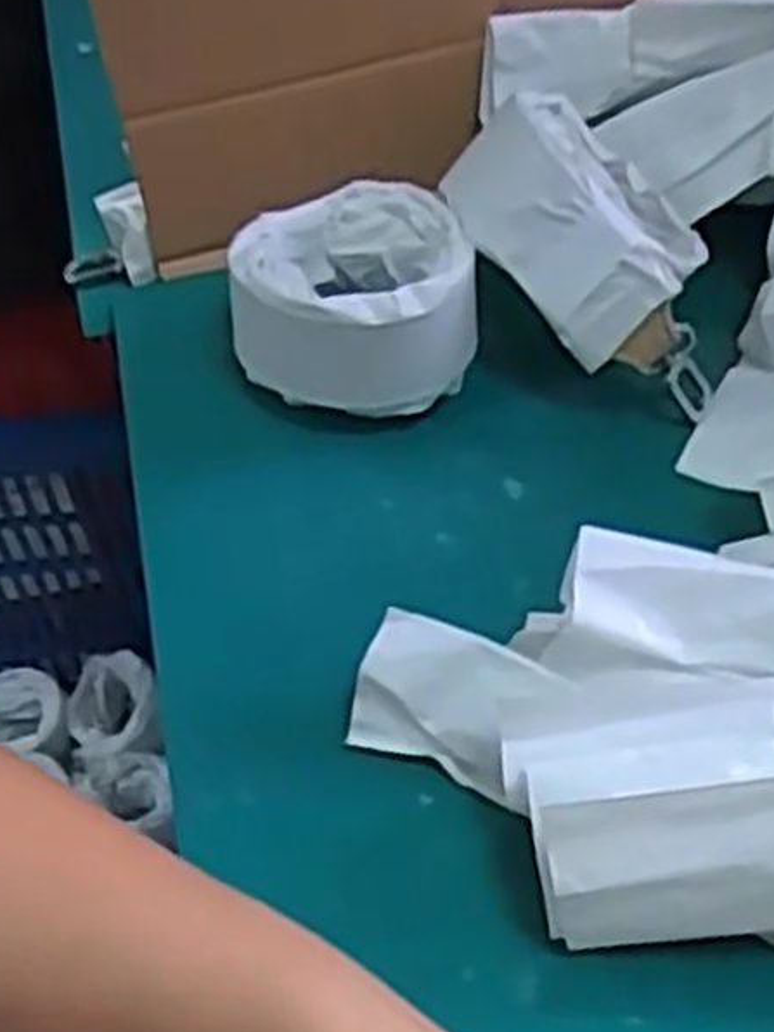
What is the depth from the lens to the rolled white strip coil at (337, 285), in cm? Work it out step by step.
Opposite edges: (228, 300), (477, 300)
Physical size parallel to the image plane ≈ 9.7 cm
Size in pixels = 477 - 228 = 249 px
Focal length ≈ 1330 px
Depth = focal length × physical size / size in pixels = 1330 × 9.7 / 249 = 51.8 cm
